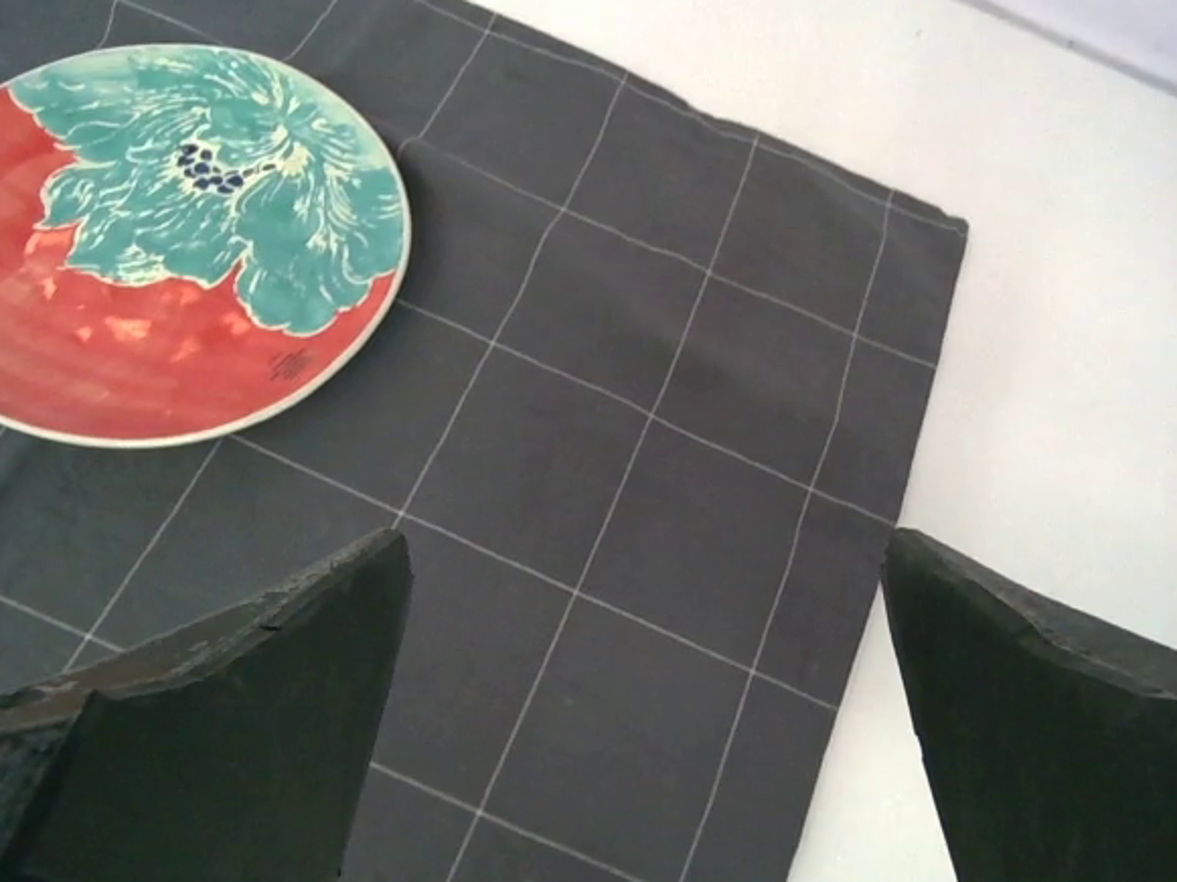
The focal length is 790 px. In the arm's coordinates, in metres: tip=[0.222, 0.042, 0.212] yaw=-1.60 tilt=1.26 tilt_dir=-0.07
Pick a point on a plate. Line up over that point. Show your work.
Plate: pixel (205, 215)
Where the gripper would land: (581, 662)
Gap right in the picture ~ -0.190 m
Gap up in the picture ~ 0.206 m
Picture right, in the arm's axes = (cos(yaw), sin(yaw)) = (cos(-1.60), sin(-1.60)) = (-0.029, -1.000)
Picture up, in the arm's axes = (-sin(yaw), cos(yaw)) = (1.000, -0.029)
Move = gap right * picture right + gap up * picture up = -0.190 * (-0.029, -1.000) + 0.206 * (1.000, -0.029) = (0.212, 0.184) m
New position = tip + move = (0.222, 0.042) + (0.212, 0.184) = (0.434, 0.226) m
Length of the move = sqrt(0.212**2 + 0.184**2) = 0.281 m
Already lined up (within 0.02 m)? 0.281 >= 0.02, so no
